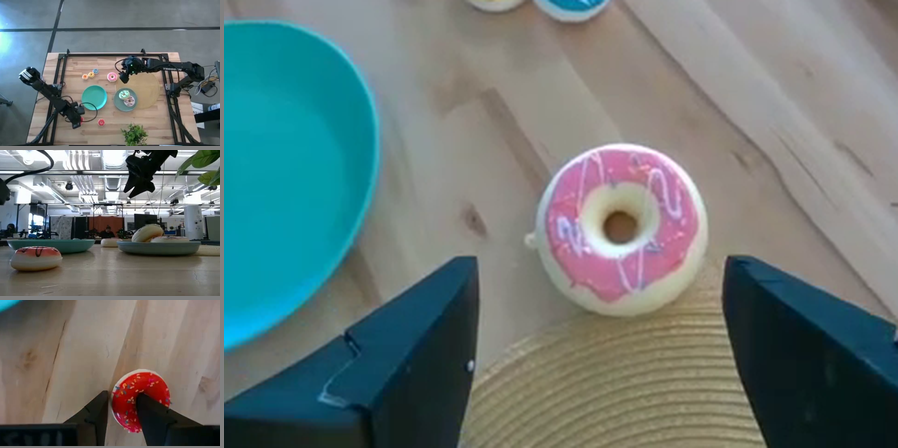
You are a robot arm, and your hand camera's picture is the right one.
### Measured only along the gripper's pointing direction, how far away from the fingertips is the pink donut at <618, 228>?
About 175 millimetres.

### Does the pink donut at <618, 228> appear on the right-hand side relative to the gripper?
yes

